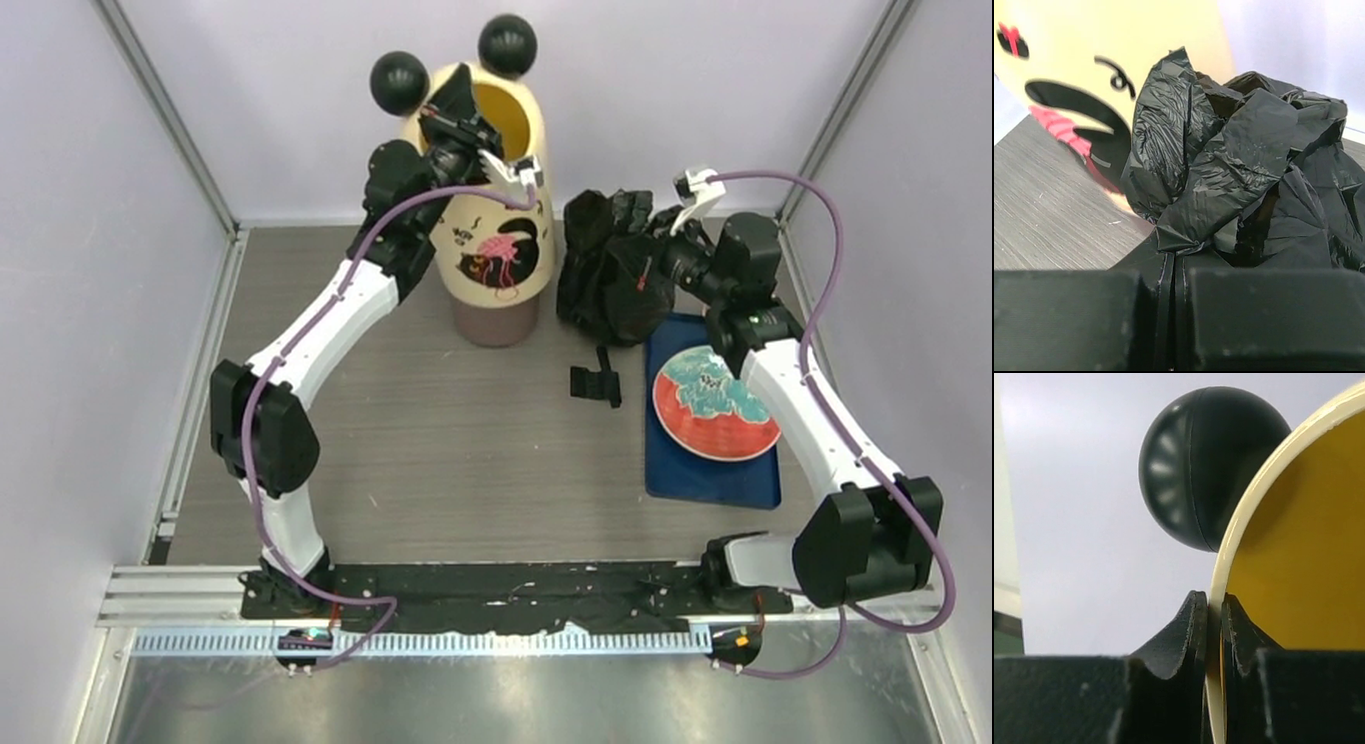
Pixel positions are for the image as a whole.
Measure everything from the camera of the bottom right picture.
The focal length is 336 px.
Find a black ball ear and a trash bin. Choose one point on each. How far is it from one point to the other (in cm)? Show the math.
Black ball ear: pixel (1203, 462), depth ≈ 12.4 cm
Trash bin: pixel (1288, 445), depth ≈ 10.8 cm
Gap across the image ≈ 2.8 cm
Depth gap = 12.4 − 10.8 = 1.6 cm
Total distance = √(gap across the image² + depth gap²) = √(2.8² + 1.6²) = 3.2 cm
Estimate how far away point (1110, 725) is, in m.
0.030
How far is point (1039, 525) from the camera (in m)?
0.550
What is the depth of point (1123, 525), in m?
0.489
